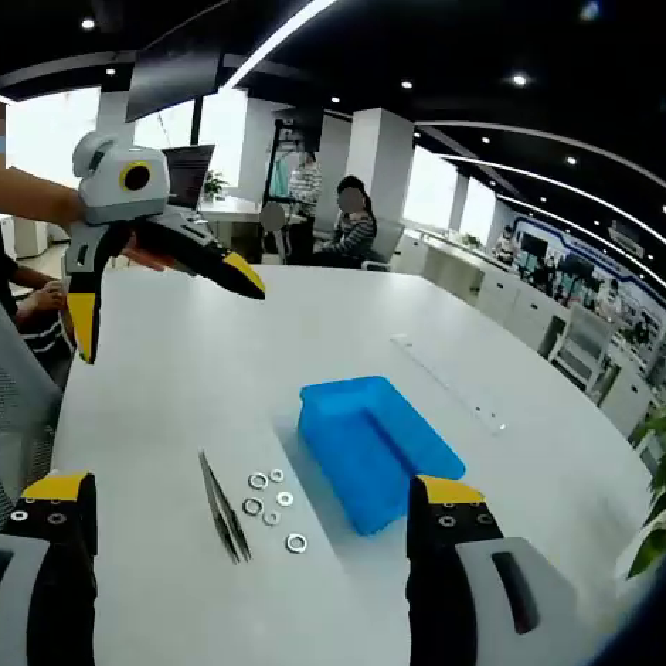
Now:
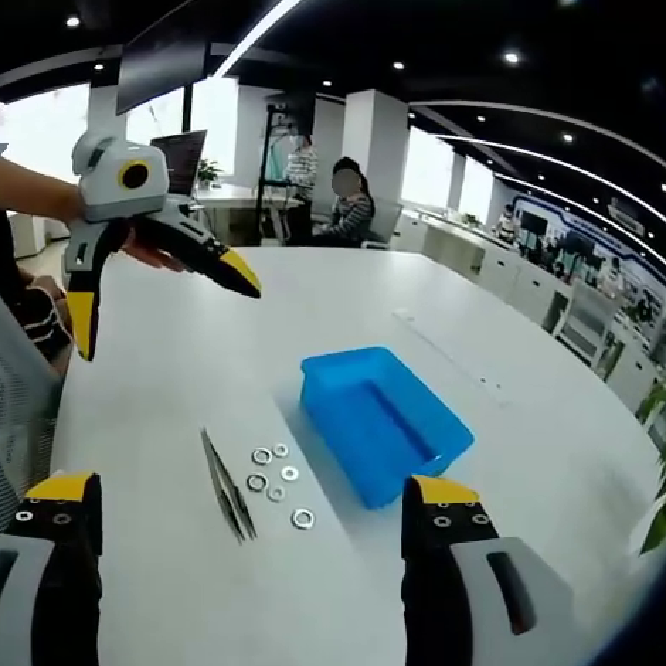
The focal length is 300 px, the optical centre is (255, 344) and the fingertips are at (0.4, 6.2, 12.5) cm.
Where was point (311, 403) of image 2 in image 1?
[308, 430]
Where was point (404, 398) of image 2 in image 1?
[400, 428]
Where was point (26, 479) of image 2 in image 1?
[23, 490]
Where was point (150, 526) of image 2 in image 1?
[147, 544]
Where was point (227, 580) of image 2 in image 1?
[221, 599]
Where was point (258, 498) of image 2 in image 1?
[254, 521]
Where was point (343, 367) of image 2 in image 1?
[341, 395]
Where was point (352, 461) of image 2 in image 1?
[346, 488]
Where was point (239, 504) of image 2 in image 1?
[235, 527]
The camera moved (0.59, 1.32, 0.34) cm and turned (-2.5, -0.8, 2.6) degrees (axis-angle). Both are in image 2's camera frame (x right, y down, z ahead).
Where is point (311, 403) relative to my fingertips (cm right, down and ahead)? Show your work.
Match in image 1: (308, 430)
Lens distortion: too large to triangulate
Depth ≈ 30.5 cm
Right of the camera = (x − centre x) × depth ÷ focal length = (311 − 255) × 30.5 ÷ 300 = 5.7 cm
Down from the camera = (y − centre y) × depth ÷ focal length = (403 − 344) × 30.5 ÷ 300 = 6.0 cm
Offset = (right, down, depth) − fingertips = (5.7, 6.0, 30.5) − (0.4, 6.2, 12.5) = (5.3, -0.2, 18.0) cm
Between the fingers? no
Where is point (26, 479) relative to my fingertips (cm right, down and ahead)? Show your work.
Match in image 1: (23, 490)
Lens distortion: too large to triangulate
Depth ≈ 21.2 cm
Right of the camera ≈ -22.9 cm
Down from the camera ≈ 13.5 cm
Offset = (right, down, depth) − fingertips = (-22.9, 13.5, 21.2) − (0.4, 6.2, 12.5) = (-23.3, 7.3, 8.7) cm
Between the fingers? no
